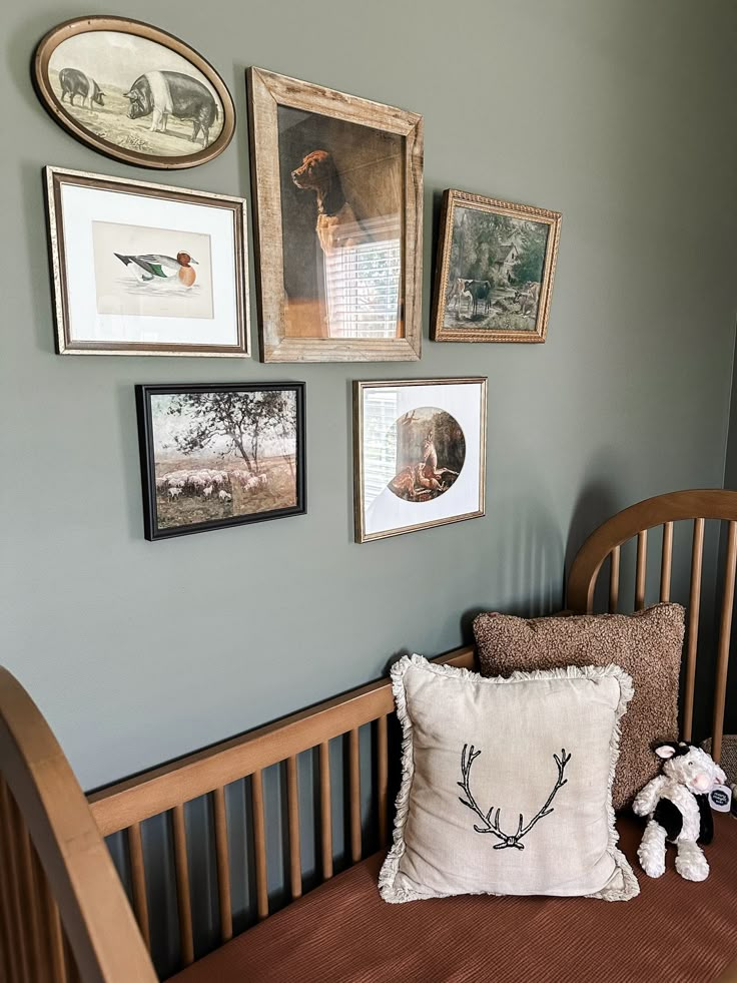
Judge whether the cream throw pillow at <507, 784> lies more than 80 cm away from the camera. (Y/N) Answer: Y
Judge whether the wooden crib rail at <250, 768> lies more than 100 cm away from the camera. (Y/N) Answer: Y
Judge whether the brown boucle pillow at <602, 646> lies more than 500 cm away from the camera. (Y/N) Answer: N
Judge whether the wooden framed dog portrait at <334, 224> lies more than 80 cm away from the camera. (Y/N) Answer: Y
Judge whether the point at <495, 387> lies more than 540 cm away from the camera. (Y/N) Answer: N
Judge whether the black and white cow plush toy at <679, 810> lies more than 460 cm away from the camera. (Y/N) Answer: N
